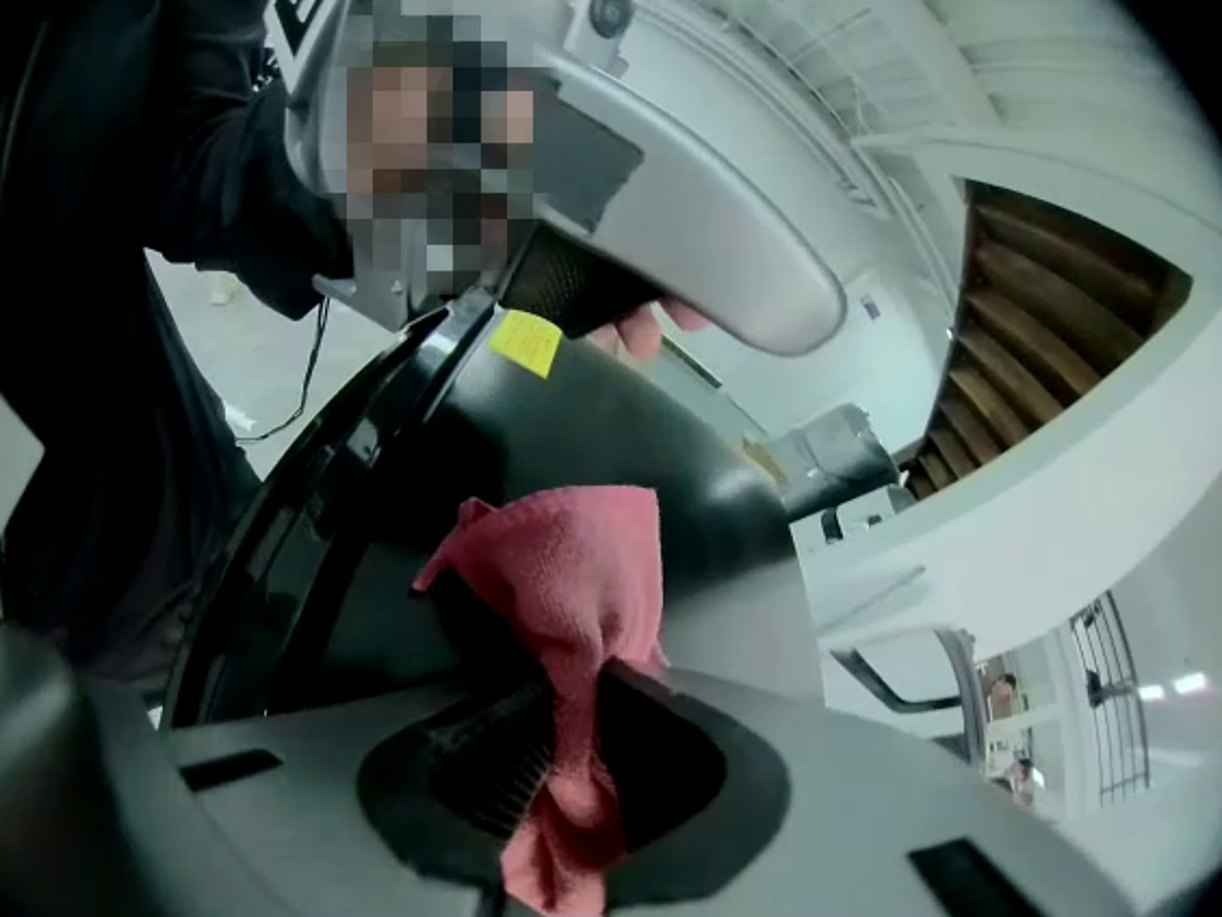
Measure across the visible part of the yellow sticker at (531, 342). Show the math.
Physical span ~ 4.4 cm
Endpoints: (497, 324), (553, 354)
Span in pixels = sqrt((553 - 497)**2 + (354 - 324)**2) = 64 px
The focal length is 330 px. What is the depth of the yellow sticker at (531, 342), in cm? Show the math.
Depth = focal length * physical span / span in pixels = 330 * 4.4 / 64 = 22.7 cm
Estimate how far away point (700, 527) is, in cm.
22.5
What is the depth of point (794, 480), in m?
1.965
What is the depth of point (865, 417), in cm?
165.0
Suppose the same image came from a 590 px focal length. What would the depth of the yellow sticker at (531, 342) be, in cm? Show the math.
Depth = focal length * physical span / span in pixels = 590 * 4.4 / 64 = 40.6 cm
